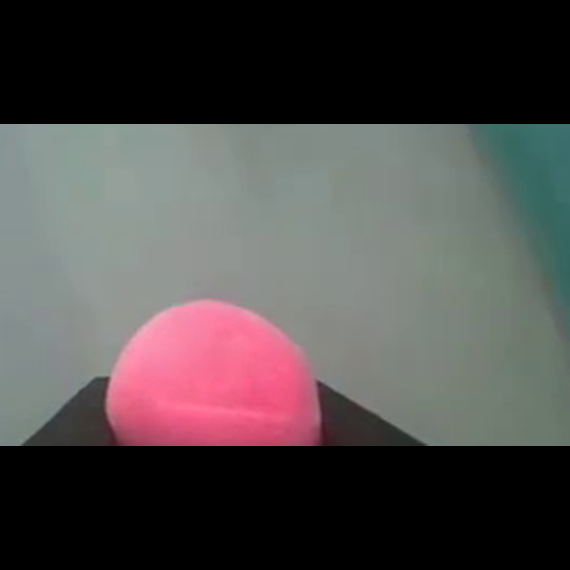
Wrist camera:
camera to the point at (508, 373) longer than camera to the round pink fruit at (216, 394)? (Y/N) Y
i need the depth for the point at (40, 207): 16.6 centimetres
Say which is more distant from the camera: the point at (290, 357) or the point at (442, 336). the point at (442, 336)
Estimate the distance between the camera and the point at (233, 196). 16.3 centimetres
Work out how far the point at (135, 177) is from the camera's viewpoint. 16.6 centimetres
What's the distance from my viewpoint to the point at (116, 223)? 16.4 centimetres
